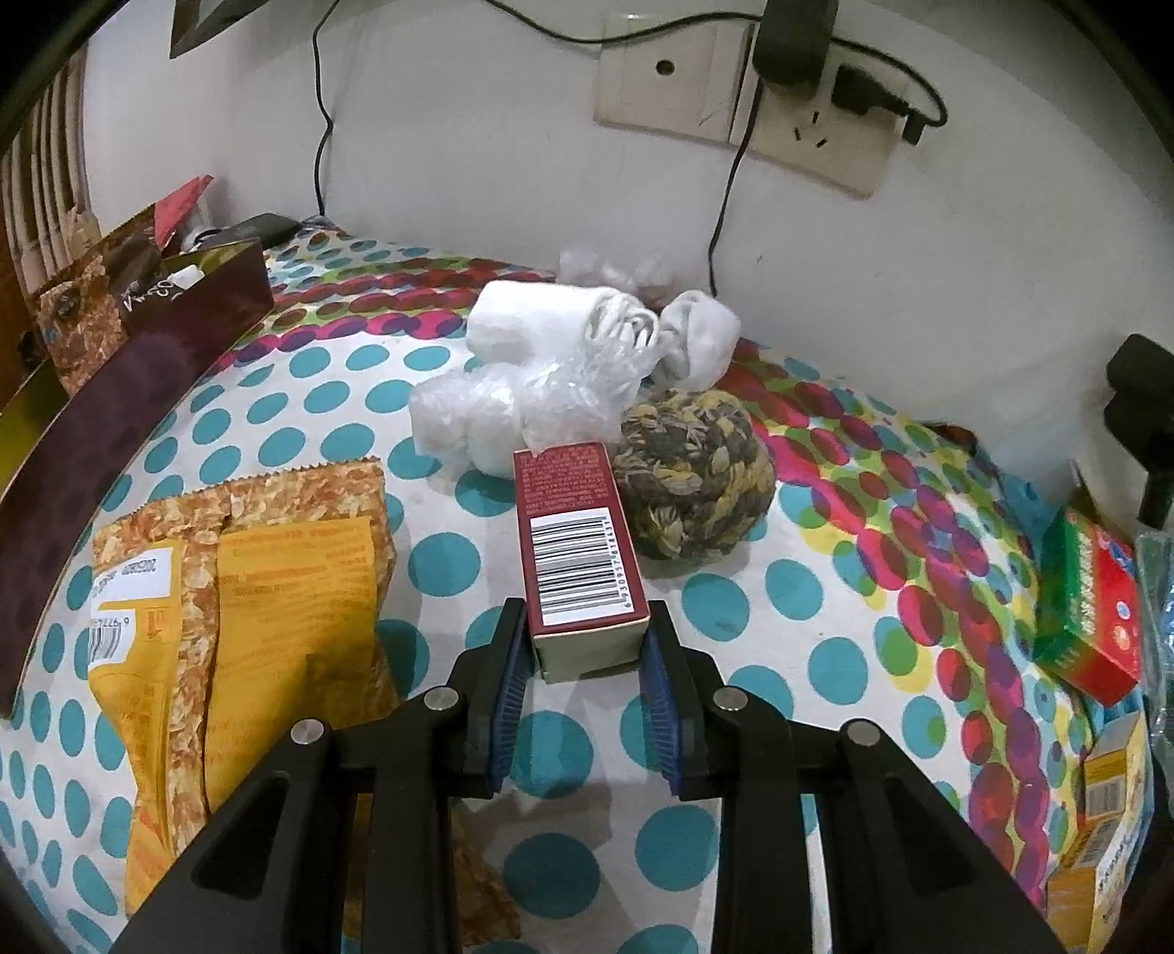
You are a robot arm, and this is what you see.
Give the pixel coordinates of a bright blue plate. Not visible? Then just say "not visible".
not visible
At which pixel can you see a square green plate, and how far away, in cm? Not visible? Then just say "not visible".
not visible
